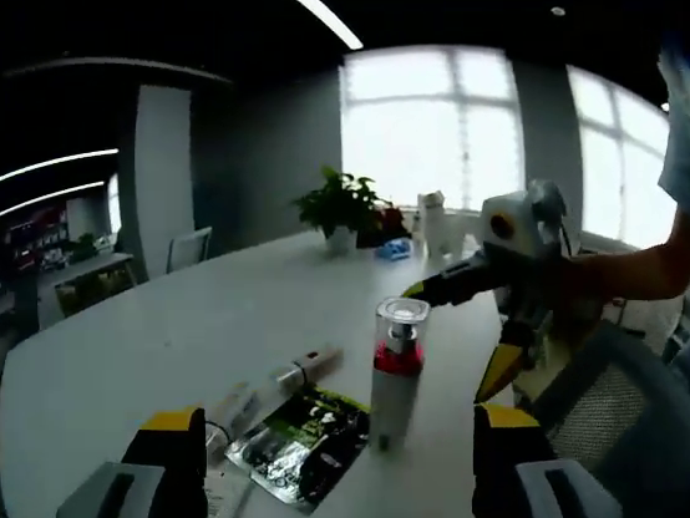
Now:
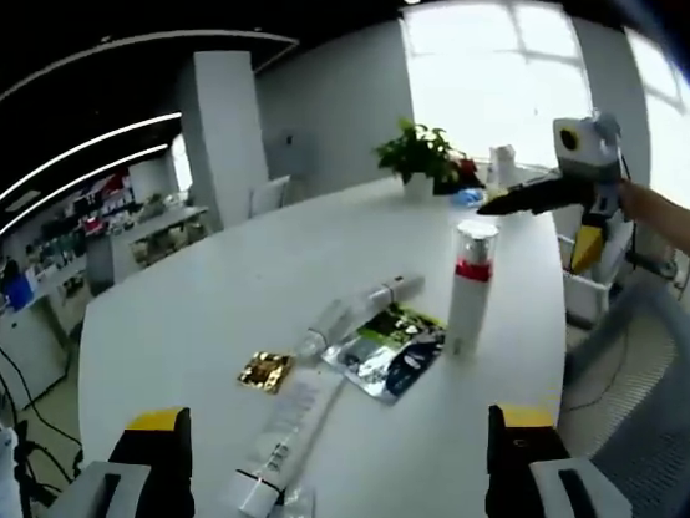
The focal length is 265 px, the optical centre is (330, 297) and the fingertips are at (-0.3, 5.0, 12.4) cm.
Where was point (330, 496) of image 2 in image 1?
out of view
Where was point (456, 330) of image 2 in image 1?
[381, 423]
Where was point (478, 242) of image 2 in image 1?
[404, 326]
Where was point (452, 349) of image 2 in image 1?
[378, 443]
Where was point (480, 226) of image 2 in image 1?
[405, 308]
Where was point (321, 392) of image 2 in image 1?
[226, 499]
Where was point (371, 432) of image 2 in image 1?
out of view
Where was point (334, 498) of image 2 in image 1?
out of view
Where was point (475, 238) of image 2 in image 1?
[399, 322]
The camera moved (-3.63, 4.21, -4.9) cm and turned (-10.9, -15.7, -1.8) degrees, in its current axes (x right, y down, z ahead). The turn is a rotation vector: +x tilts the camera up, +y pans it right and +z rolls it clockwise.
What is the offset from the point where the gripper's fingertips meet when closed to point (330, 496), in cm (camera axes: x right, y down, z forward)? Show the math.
In image 1: out of view, so can't triangulate
Depth by eye ≈ 18.2 cm
Right of the camera ≈ 0.0 cm
Down from the camera ≈ 17.2 cm
From the fingertips = (right, down, depth) − fingertips = (0.0, 17.2, 18.2) − (-0.3, 5.0, 12.4) = (0.3, 12.2, 5.8) cm
Between the fingers? no
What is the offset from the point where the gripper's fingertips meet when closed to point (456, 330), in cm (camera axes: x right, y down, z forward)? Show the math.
In image 1: (381, 423)
Lens distortion: too large to triangulate
Depth by eye ≈ 26.4 cm
Right of the camera ≈ 13.7 cm
Down from the camera ≈ 3.6 cm
From the fingertips = (right, down, depth) − fingertips = (13.7, 3.6, 26.4) − (-0.3, 5.0, 12.4) = (14.0, -1.4, 14.0) cm
Between the fingers? no
